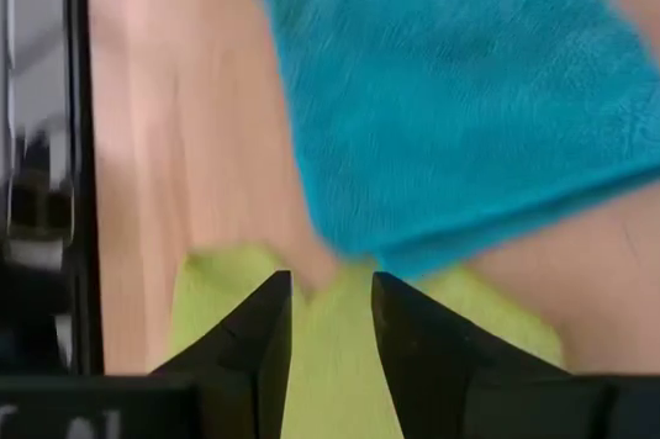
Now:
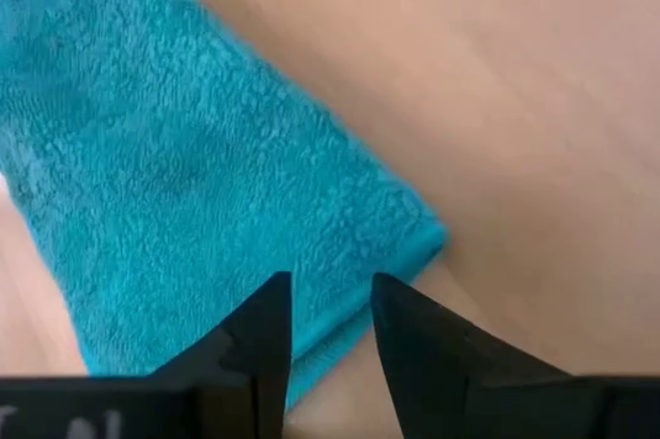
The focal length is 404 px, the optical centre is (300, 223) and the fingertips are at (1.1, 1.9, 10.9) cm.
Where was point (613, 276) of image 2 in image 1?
out of view
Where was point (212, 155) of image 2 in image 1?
[504, 40]
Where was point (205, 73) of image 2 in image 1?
out of view
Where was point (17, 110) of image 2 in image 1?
out of view
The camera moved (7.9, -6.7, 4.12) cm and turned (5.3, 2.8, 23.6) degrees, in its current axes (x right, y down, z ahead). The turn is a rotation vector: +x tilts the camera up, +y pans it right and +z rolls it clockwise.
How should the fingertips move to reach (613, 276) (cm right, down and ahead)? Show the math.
In image 1: out of view, so can't triangulate
Depth ≈ 10.2 cm
Right of the camera = (x - centre x) × depth / focal length = (613 - 300) × 10.2 / 404 = 7.9 cm
Down from the camera = (y - centre y) × depth / focal length = (276 - 223) × 10.2 / 404 = 1.3 cm
From the fingertips = (right, down, depth) - fingertips = (7.9, 1.3, 10.2) - (1.1, 1.9, 10.9) = (6.8, -0.6, -0.7) cm
Between the fingers? no
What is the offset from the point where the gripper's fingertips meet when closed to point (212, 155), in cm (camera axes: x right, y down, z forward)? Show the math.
In image 1: (504, 40)
Lens distortion: small
Without the rotation = (504, 40) rotated by (-5.3, -2.8, -23.6) degrees = (395, 28)
Shift in x = 395 - 212 = 183 px
Pixels from centre = 395 - 300 = 95 px
Depth = (focal length × move right - pixels from centre × move ahead) / shift = (404 × 7.9 - 95 × 4.12) / 183 = (3191.6 - 391.4) / 183 = 2800.2 / 183 = 15.3 cm
Right of the camera = (x - centre x) × depth / focal length = (212 - 300) × 15.3 / 404 = -3.3 cm
Down from the camera = (y - centre y) × depth / focal length = (155 - 223) × 15.3 / 404 = -2.6 cm
From the fingertips = (right, down, depth) - fingertips = (-3.3, -2.6, 15.3) - (1.1, 1.9, 10.9) = (-4.4, -4.5, 4.4) cm
Between the fingers? no
